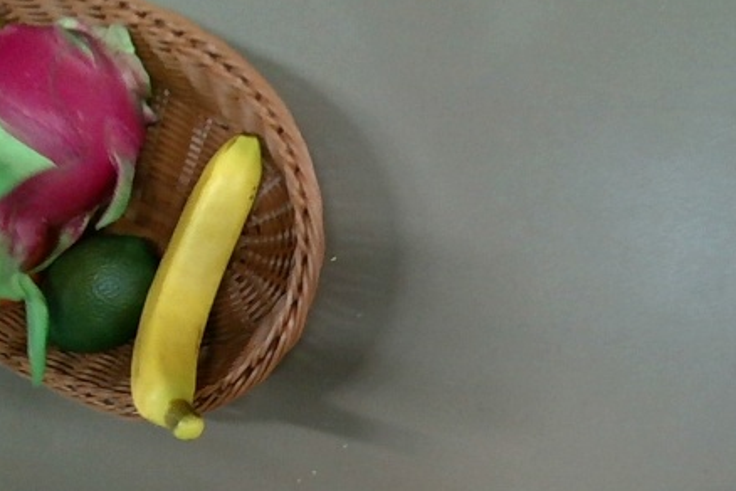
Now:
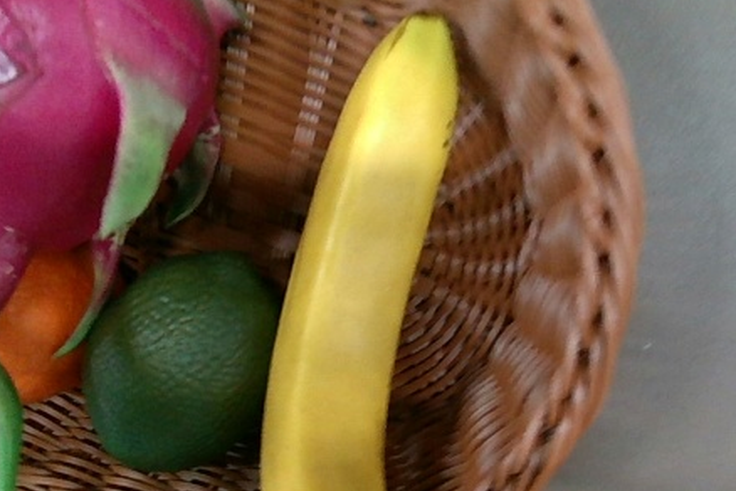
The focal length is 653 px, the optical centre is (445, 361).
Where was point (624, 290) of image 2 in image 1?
[312, 274]
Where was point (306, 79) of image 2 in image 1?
[189, 150]
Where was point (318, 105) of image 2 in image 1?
[193, 164]
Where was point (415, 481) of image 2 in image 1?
[220, 368]
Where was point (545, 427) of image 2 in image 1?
[275, 336]
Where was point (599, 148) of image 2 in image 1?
[305, 209]
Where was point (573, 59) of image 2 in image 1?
[297, 169]
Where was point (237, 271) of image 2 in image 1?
[136, 246]
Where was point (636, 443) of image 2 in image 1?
[352, 369]
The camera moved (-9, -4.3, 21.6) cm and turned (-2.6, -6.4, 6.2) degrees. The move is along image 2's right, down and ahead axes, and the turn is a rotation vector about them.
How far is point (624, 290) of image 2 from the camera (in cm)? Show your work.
Same point in image 1: (312, 274)
Lens distortion: small
With the camera's turn undone = (312, 274) rotated by (2.6, 6.4, -6.2) degrees = (376, 256)
Parallax in x = 376 − 624 = -248 px
Pixels from centre = 376 − 445 = -69 px
Depth = (focal length × move right − pixels from centre × move ahead) / parallax = (653 × (-9) − (-69) × 21.6) / (-248) = (-5877 − (-1490.4)) / (-248) = -4386.6 / (-248) = 17.7 cm
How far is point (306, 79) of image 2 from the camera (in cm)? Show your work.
Same point in image 1: (189, 150)
Lens distortion: small
With the camera's turn undone = (189, 150) rotated by (2.6, 6.4, -6.2) degrees = (245, 150)
Parallax in y = 150 − 79 = 71 px
Pixels from centre = 150 − 361 = -211 px
Depth = (focal length × move down − pixels from centre × move ahead) / parallax = (653 × (-4.3) − (-211) × 21.6) / 71 = (-2807.9 − (-4557.6)) / 71 = 1749.7 / 71 = 24.6 cm
